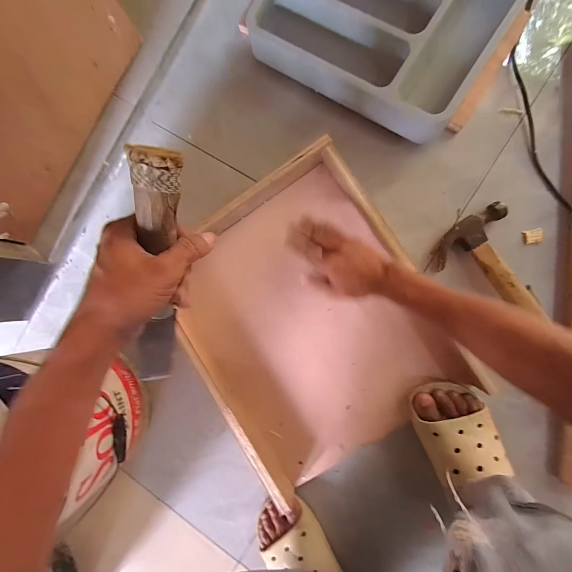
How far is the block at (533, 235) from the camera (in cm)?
44.5
